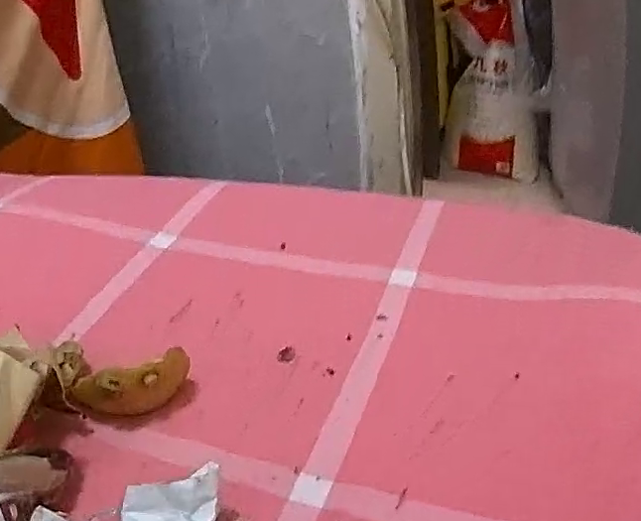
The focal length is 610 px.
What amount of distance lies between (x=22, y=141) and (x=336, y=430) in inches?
15.86

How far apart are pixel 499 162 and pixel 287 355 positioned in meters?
1.428

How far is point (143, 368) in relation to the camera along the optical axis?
16.5 centimetres

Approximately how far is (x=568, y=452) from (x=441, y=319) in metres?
0.071

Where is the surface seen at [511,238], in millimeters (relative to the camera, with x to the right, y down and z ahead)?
(82, -12, 252)

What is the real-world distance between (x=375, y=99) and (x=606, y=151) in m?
0.584

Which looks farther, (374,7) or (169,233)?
(374,7)

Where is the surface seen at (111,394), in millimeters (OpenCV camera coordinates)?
(-59, 38, 163)

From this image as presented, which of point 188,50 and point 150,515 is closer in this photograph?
point 150,515

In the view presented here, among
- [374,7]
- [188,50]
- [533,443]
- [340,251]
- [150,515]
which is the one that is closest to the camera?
[150,515]

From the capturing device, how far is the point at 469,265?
235 millimetres

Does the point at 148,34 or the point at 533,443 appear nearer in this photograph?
the point at 533,443

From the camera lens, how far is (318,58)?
63.6cm

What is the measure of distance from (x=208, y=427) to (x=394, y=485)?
0.184ft

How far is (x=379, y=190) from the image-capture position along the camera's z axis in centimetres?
70.9

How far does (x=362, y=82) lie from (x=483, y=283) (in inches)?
18.25

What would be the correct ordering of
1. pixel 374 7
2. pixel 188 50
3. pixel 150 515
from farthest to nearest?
pixel 188 50 → pixel 374 7 → pixel 150 515

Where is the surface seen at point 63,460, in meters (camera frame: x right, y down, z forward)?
(-0.068, 0.053, 0.145)

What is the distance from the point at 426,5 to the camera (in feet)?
4.429

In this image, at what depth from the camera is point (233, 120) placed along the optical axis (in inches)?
27.12

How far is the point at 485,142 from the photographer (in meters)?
1.499

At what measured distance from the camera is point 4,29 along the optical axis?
1.345ft

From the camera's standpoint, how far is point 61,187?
0.312 metres
